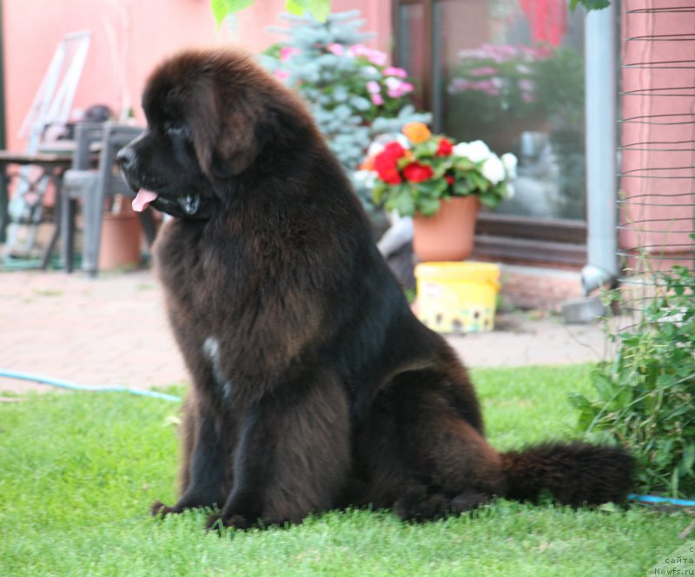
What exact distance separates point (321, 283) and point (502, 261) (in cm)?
511

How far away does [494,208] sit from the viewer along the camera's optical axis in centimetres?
712

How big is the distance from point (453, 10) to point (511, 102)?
1006 mm

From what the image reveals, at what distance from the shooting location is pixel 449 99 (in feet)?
27.8

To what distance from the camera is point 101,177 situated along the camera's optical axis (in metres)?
8.99

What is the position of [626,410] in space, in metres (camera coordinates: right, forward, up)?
(0.99, 3.49, -0.43)

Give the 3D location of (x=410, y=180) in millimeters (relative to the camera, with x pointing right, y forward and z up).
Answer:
(440, 6891, 756)

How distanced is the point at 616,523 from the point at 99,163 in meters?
7.42

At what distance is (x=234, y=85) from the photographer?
9.78 feet

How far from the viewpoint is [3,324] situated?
7.23 m

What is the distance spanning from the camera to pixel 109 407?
4906mm

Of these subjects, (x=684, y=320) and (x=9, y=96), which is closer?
(x=684, y=320)

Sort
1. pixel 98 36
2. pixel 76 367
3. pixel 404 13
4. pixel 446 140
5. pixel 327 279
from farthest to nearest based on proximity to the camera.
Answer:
1. pixel 98 36
2. pixel 404 13
3. pixel 446 140
4. pixel 76 367
5. pixel 327 279

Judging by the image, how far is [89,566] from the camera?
2771 millimetres

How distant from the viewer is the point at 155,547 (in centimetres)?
287

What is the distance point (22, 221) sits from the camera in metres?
10.6

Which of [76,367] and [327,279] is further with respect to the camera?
[76,367]

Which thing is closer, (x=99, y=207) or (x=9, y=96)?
(x=99, y=207)

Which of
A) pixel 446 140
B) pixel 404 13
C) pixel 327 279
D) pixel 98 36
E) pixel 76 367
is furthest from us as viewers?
pixel 98 36

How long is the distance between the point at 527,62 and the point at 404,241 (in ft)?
5.59

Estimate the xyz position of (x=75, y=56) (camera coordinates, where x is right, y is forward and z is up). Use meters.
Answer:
(-3.28, 11.88, 2.80)

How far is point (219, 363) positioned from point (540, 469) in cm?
112

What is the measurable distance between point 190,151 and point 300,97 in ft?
1.42
